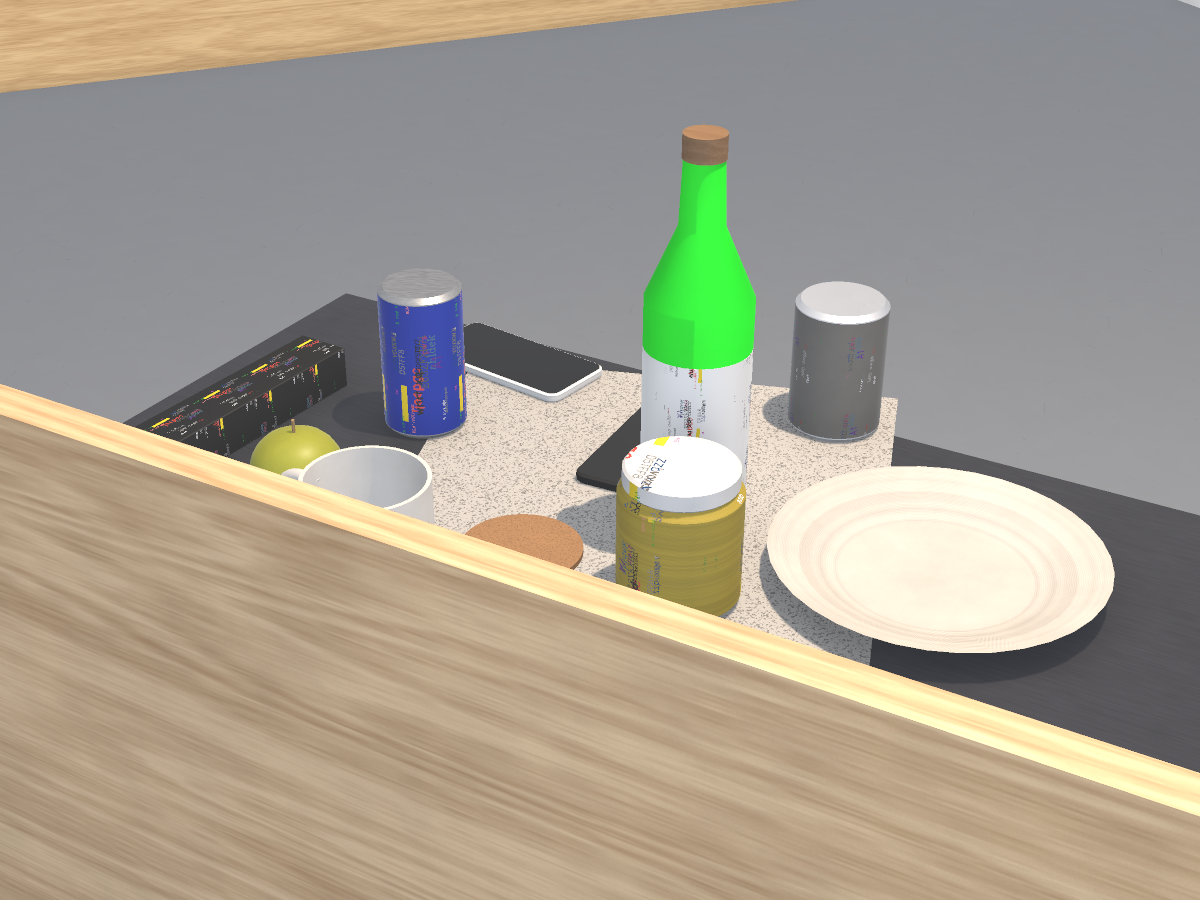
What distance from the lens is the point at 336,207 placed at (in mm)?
3550

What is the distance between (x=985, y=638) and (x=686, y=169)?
1.182ft

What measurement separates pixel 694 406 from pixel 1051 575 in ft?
0.904

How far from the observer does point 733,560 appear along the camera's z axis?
3.683ft

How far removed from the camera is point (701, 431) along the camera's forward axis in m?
1.155

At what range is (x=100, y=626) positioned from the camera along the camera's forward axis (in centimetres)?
74.9

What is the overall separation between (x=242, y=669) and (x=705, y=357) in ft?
1.627

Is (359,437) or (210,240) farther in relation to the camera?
(210,240)

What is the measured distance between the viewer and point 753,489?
1.289 meters

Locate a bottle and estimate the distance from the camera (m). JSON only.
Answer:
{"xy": [699, 313], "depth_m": 1.114}

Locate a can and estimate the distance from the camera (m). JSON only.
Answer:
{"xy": [838, 361], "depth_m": 1.315}

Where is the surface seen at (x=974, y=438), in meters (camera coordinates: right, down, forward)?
(0.594, -0.018, 2.698)

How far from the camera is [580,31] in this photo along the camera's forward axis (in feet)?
15.454

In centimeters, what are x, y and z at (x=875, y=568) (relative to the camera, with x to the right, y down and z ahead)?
(19.3, 8.3, 118.8)

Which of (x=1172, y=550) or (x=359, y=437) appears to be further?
(x=359, y=437)

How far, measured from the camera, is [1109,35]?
4.701 metres

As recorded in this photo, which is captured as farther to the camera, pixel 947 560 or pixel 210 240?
pixel 210 240

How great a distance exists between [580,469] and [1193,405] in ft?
5.909

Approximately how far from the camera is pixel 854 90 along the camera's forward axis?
4.259m
